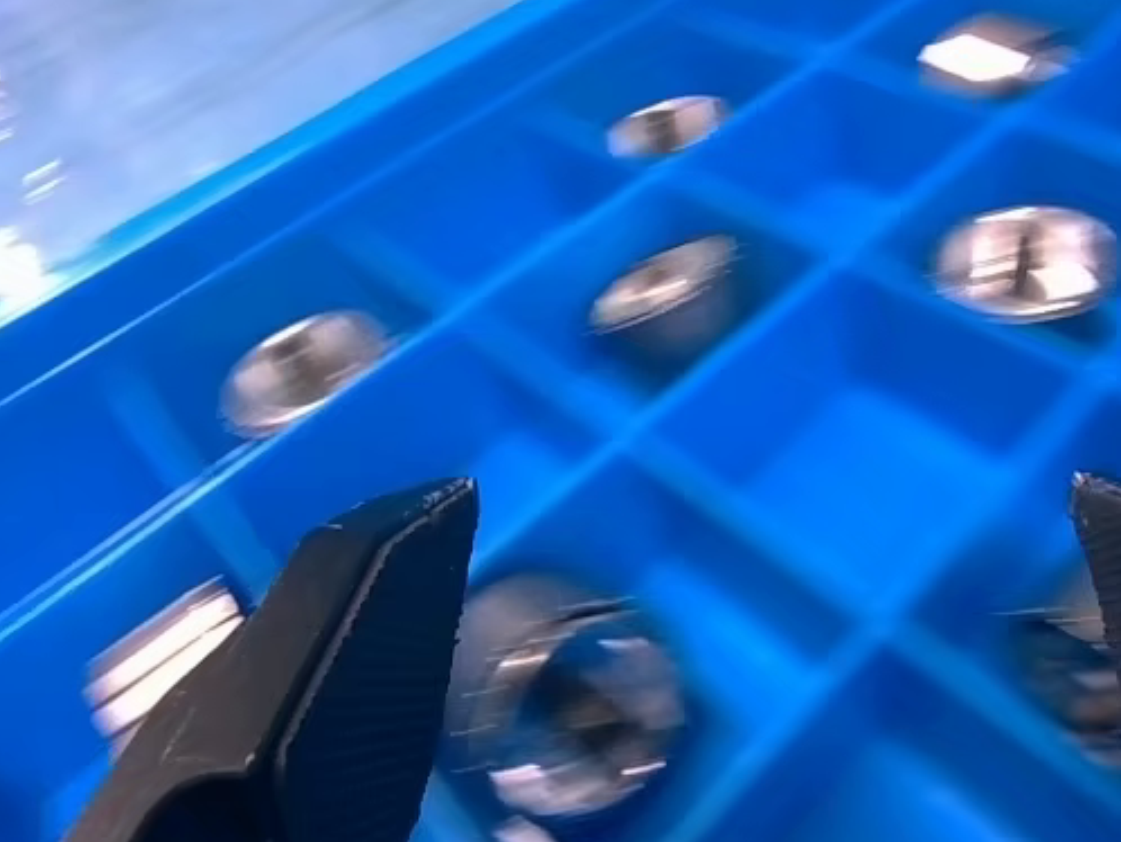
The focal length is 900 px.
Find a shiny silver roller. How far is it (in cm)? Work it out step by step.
Location: (302, 365)
Opposite edges: (226, 416), (371, 320)
Span in pixels = sqrt((371 - 226)**2 + (416 - 320)**2) = 174 px
Physical span ~ 3.5 cm
Distance = focal length * physical span / span in pixels = 900 * 3.5 / 174 = 18.1 cm
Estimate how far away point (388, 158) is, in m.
0.191
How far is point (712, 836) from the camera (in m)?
0.105
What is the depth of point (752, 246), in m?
0.182
